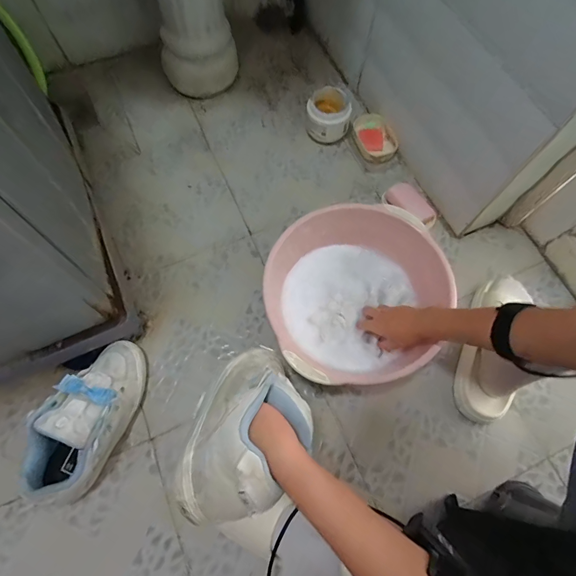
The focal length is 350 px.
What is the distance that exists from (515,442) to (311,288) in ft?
1.483

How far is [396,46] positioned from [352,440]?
0.771 meters

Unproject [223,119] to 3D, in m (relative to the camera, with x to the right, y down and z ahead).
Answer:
(-0.155, -0.402, 0.847)

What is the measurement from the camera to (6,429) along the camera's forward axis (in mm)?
611

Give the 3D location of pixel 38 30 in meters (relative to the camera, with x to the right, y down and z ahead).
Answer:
(-0.591, -0.610, 0.838)

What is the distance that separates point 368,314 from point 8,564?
27.27 inches

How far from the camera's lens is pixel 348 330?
2.109ft

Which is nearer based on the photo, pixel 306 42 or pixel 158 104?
pixel 158 104

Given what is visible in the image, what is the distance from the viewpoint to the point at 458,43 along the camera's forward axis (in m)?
0.609

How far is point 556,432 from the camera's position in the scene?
62.5 centimetres

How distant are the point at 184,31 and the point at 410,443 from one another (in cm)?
95.0

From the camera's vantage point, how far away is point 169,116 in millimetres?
874

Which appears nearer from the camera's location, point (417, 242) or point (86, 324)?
point (86, 324)

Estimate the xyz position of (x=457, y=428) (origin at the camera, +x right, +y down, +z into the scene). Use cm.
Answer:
(29.9, 24.8, 62.6)

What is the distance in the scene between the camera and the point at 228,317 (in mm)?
695

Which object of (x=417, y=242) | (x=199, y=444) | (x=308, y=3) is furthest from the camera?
(x=308, y=3)

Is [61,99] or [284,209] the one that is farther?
[61,99]

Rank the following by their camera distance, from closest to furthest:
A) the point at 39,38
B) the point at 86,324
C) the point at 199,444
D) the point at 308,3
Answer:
the point at 199,444
the point at 86,324
the point at 39,38
the point at 308,3

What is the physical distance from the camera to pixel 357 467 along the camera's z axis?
60.3 centimetres

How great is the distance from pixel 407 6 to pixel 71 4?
2.433 feet

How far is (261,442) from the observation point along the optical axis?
0.333 m

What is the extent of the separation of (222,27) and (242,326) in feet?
2.175

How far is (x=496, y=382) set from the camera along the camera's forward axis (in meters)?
0.615
